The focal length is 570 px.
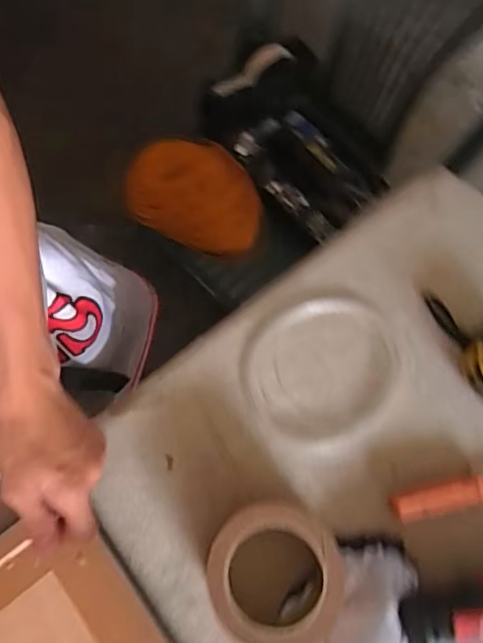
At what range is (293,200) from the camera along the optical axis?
3.299 feet

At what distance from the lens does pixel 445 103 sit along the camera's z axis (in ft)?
5.00

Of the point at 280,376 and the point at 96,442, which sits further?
the point at 280,376

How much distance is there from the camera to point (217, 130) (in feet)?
3.67

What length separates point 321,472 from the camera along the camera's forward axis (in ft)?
1.77

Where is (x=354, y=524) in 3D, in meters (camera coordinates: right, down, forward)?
(0.099, 0.178, 0.529)

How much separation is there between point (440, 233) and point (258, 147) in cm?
50.6

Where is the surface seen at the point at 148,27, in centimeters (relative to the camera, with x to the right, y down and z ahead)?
(-29.8, -93.8, 171.9)

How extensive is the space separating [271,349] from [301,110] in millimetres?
664

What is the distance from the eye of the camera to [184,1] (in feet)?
5.48

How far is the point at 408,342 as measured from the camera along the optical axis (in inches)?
22.69

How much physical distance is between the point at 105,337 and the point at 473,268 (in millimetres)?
381

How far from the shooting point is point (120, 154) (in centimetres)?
165.1

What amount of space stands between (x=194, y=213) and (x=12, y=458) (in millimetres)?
606

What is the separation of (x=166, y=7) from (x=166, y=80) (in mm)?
257

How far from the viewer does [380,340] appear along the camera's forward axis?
576mm

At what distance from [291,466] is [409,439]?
114mm

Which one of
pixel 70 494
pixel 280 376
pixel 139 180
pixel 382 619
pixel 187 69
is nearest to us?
pixel 70 494

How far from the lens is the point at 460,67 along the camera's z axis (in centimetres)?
147.1

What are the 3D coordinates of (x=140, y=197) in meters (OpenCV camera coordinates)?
(-0.171, -0.211, 0.941)

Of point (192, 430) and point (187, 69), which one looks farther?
point (187, 69)

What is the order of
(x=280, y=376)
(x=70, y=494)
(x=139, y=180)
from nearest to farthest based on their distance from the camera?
(x=70, y=494) → (x=280, y=376) → (x=139, y=180)

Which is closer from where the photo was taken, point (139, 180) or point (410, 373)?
point (410, 373)
